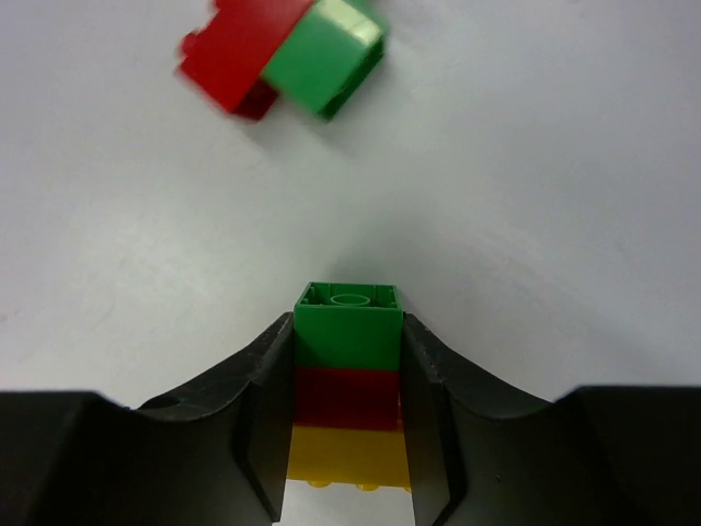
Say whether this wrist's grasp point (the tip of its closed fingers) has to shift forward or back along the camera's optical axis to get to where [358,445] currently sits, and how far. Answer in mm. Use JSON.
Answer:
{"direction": "back", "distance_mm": 21}

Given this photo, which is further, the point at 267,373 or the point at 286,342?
the point at 286,342

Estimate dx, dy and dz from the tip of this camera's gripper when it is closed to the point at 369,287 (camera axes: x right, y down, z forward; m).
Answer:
(0.008, -0.012, 0.003)

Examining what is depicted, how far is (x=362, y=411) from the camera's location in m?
0.128

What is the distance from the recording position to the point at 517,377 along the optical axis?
16.7 cm

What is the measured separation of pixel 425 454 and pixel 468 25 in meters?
0.128

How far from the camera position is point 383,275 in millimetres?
160

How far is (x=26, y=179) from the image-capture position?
0.160 metres

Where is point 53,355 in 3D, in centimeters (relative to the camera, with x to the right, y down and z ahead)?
(-12.2, 3.9, 17.8)

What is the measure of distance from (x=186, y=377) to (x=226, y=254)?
5.6cm

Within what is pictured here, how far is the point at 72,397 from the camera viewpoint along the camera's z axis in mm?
35

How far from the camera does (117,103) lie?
151 mm

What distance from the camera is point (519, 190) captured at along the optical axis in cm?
15.0

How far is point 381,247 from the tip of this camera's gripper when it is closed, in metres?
0.030

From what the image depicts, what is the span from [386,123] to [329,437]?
0.338 feet

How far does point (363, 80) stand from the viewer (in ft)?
0.471

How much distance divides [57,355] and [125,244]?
0.059 m

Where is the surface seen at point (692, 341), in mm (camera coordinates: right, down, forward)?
(129, 30, 158)

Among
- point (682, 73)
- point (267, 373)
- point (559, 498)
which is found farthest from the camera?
point (682, 73)

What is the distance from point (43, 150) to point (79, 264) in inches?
1.72

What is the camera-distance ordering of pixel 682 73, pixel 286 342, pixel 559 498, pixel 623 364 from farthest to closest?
1. pixel 623 364
2. pixel 682 73
3. pixel 286 342
4. pixel 559 498

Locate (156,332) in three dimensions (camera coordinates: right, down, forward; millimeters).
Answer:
(-76, 29, 172)

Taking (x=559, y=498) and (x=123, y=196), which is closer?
(x=559, y=498)

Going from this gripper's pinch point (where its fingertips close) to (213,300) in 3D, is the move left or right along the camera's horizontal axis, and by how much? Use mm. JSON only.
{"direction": "left", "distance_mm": 52}

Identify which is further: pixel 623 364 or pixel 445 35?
pixel 623 364

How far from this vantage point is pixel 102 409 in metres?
0.038

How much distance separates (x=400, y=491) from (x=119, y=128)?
18.1cm
